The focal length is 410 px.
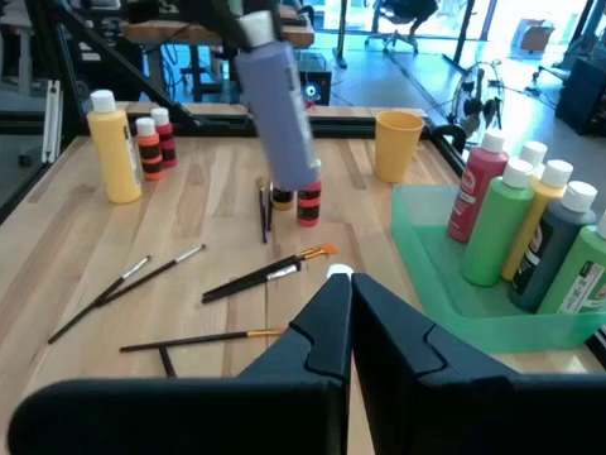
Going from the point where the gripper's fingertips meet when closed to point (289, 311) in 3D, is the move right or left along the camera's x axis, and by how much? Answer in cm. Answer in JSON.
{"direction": "left", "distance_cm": 2.9}

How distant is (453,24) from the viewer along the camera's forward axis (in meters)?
4.463

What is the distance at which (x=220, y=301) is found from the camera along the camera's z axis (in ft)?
1.551

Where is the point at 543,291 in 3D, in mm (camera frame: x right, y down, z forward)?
(271, 72, 449)

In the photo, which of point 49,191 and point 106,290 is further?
point 49,191

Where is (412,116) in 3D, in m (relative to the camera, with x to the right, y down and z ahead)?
(0.186, -0.188, 0.685)

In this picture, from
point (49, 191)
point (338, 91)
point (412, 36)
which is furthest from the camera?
point (412, 36)

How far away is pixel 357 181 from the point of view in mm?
714

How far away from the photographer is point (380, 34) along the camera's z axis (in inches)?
183.57

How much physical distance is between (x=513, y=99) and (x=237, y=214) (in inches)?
148.49

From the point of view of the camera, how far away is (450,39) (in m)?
4.524

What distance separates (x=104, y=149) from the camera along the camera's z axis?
574mm

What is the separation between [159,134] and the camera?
0.665m

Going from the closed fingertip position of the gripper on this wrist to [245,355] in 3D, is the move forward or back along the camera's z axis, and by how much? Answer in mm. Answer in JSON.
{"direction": "forward", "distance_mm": 302}

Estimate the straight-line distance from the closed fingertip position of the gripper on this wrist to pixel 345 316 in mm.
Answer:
32

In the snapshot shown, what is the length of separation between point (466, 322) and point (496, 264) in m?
0.130

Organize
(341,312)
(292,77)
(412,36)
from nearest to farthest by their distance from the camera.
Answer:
(341,312)
(292,77)
(412,36)

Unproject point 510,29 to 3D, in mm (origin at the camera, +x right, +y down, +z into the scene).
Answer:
(2368, -2252, 4510)

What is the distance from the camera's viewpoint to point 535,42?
14.595ft

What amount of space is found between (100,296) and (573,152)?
3.169 metres

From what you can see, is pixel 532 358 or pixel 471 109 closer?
pixel 532 358

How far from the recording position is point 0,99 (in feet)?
9.959

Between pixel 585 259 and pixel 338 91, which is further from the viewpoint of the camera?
pixel 338 91

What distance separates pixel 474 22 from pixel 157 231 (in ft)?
16.530

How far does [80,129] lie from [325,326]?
86.4 cm

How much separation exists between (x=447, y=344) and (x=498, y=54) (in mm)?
5262

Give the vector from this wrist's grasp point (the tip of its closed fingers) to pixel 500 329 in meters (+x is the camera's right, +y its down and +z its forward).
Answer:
(0.182, 0.083, 0.288)
